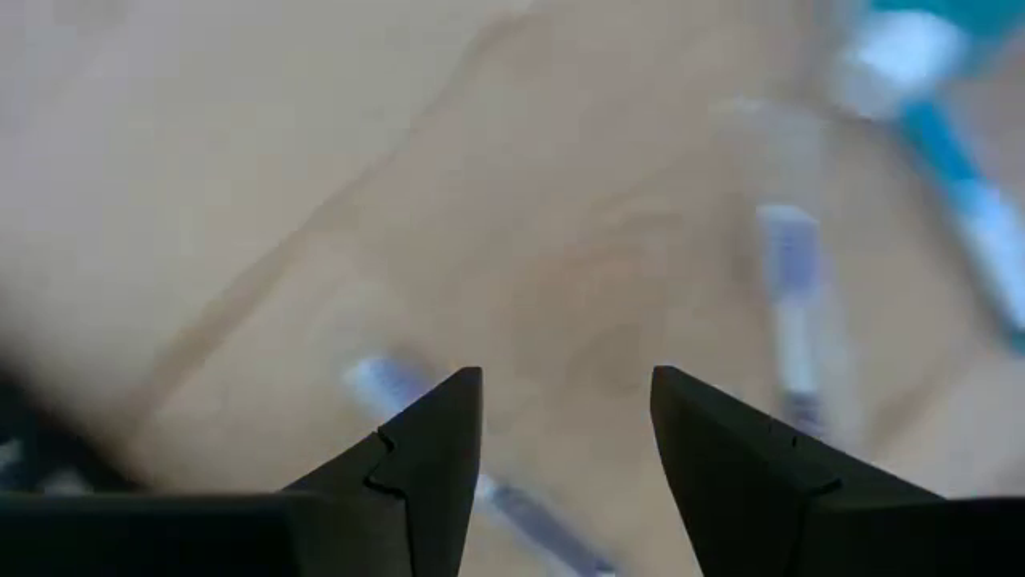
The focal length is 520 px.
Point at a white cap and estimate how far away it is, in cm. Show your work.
Location: (905, 50)
Edges: (857, 32), (930, 92)
Span in the image = sqrt((930 - 857)**2 + (92 - 32)**2) = 94 px
Physical span ~ 3.1 cm
Distance = focal length * physical span / span in the image = 520 * 3.1 / 94 = 17.1 cm
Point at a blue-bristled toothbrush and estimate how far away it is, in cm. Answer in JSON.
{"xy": [381, 379], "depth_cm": 18.4}
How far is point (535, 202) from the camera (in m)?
0.18
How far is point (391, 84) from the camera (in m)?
0.17
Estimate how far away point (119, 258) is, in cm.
17.9
